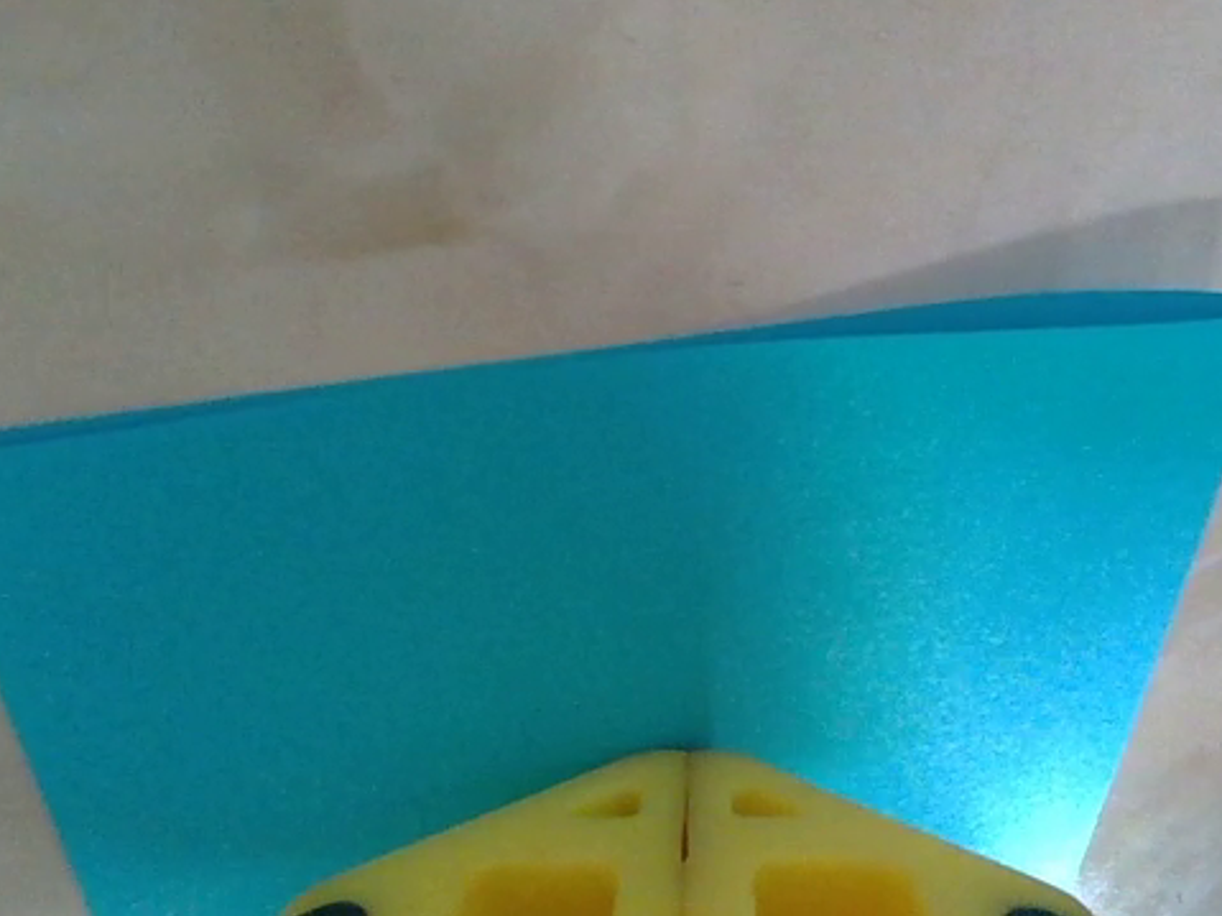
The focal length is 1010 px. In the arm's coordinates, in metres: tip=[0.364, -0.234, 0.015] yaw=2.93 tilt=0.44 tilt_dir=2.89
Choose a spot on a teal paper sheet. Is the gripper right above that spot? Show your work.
Teal paper sheet: at (866, 552)
Spot straight below the gripper: (683, 797)
Offset right in the picture ≈ 0.016 m
Offset up in the picture ≈ 0.025 m
Picture right, in the arm's axes = (cos(yaw), sin(yaw)) = (cos(2.93), sin(2.93)) = (-0.978, 0.210)
Picture up, in the arm's axes = (-sin(yaw), cos(yaw)) = (-0.210, -0.978)
Move = offset right × picture right + offset up × picture up = 0.016 × (-0.978, 0.210) + 0.025 × (-0.210, -0.978) = (-0.021, -0.021) m
Goal = tip + move = (0.364, -0.234) + (-0.021, -0.021) = (0.343, -0.255) m
Length of the move = √((-0.021)² + (-0.021)²) = 0.030 m
Lined up (within 0.02 m)? 0.030 ≥ 0.02, so no
